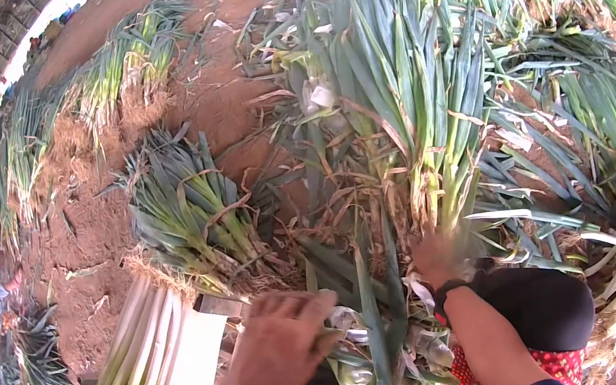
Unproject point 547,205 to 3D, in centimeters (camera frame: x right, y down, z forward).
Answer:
(73.9, 4.6, 61.7)

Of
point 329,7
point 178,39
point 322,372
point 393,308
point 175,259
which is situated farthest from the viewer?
point 178,39

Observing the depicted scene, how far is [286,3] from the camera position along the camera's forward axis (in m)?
1.30

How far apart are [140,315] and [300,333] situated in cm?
49.1

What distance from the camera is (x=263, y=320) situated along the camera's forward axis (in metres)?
0.25

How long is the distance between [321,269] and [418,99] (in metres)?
0.57

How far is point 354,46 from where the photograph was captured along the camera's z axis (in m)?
0.83

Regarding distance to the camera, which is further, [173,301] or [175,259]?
[175,259]

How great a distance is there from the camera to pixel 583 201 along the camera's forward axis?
1.969ft

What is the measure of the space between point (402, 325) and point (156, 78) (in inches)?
60.46

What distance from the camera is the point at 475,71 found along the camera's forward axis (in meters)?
0.79

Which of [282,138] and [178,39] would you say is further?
[178,39]

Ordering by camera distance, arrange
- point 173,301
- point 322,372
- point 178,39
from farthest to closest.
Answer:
point 178,39 → point 322,372 → point 173,301

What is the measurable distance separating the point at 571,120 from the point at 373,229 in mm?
928

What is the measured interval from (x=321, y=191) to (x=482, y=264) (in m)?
0.53

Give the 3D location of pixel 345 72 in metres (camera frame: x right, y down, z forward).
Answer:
(0.119, -0.399, 0.851)

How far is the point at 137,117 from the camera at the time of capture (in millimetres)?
1191

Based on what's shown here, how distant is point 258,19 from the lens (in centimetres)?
130.8

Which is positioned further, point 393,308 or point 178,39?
point 178,39

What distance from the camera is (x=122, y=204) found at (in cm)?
112.2

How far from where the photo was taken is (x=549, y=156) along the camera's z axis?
679 mm

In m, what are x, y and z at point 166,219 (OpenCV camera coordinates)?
(-0.434, 0.083, 0.760)

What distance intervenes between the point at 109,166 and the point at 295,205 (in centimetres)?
114.5
